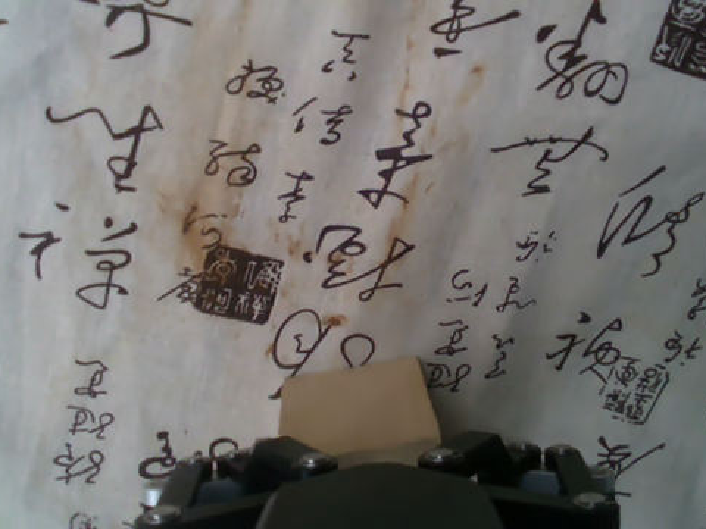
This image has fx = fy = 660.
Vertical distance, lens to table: 25.2 cm.
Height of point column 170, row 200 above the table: 0.0 cm.
